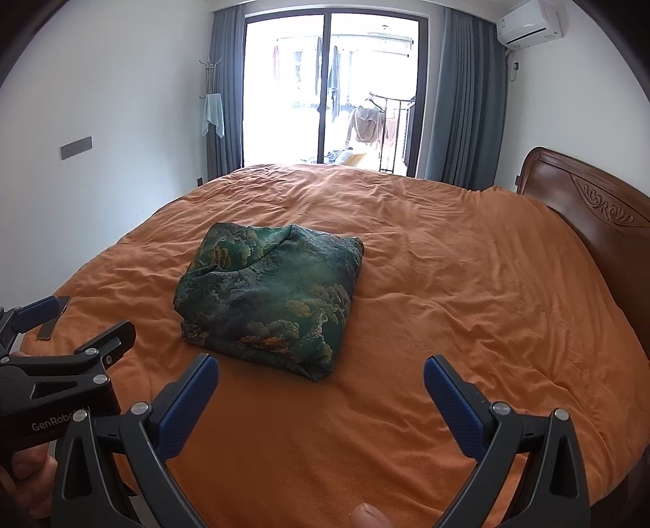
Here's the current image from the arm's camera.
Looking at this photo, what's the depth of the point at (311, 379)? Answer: The depth is 333 millimetres.
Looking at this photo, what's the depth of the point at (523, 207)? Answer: The depth is 926 millimetres.
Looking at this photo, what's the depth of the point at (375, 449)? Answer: The depth is 250 millimetres.
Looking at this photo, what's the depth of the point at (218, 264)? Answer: The depth is 362 millimetres.
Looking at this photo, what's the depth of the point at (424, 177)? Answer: The depth is 2098 millimetres.
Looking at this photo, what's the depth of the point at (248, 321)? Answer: The depth is 317 millimetres.
